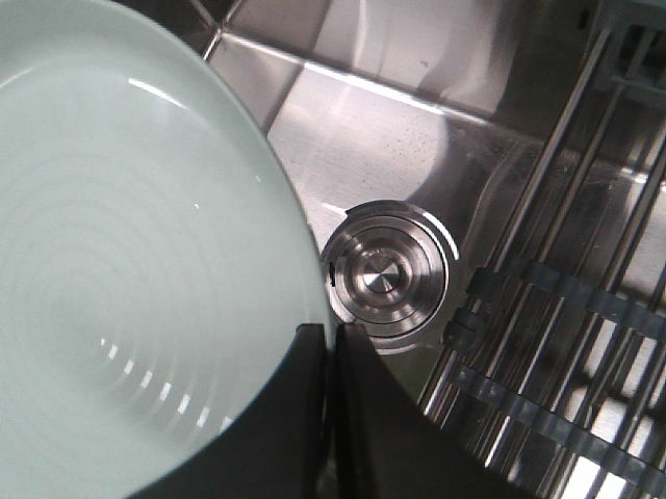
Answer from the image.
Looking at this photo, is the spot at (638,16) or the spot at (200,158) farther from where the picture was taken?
The spot at (638,16)
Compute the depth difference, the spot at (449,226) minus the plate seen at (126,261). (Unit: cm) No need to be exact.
~29cm
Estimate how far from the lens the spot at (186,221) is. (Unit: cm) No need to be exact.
~16cm
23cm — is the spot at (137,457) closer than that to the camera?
Yes
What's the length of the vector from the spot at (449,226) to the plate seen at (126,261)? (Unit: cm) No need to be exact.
~33cm
